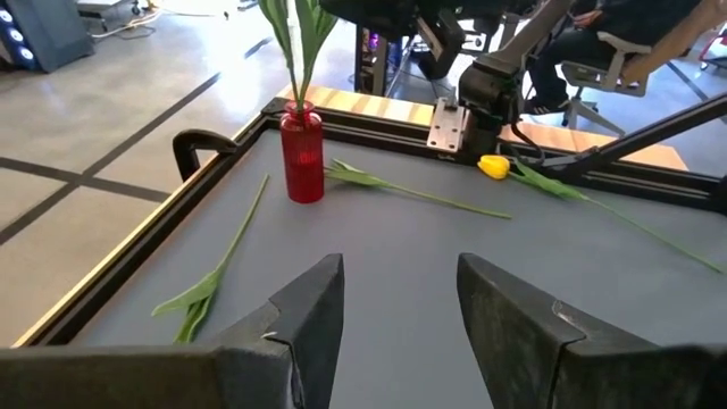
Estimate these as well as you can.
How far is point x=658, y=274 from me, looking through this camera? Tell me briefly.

Estimated at 44.5 cm.

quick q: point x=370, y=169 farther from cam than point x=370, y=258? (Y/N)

Y

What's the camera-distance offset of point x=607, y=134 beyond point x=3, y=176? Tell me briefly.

It's 66.6 cm deeper.

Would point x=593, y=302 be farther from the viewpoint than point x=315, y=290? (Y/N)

Y

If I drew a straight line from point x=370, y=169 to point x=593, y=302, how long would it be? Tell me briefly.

About 33.7 cm.

